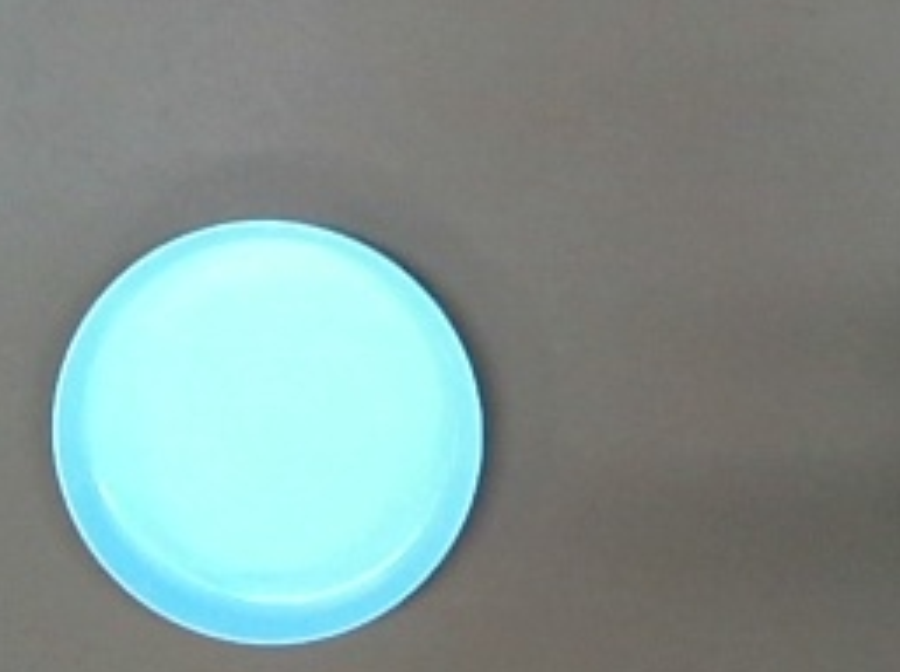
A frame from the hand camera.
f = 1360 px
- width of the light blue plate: 19cm.
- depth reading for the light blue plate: 60cm.
